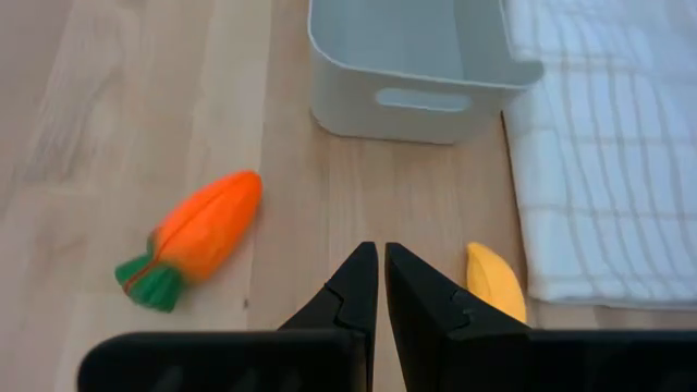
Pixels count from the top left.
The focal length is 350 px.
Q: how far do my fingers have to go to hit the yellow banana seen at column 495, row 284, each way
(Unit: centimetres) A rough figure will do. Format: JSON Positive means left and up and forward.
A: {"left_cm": -8, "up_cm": -6, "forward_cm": 8}
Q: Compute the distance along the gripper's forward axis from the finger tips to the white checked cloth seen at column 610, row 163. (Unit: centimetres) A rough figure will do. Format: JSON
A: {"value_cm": 17}
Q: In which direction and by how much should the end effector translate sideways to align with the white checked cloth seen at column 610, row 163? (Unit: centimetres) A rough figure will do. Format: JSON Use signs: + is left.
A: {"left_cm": -19}
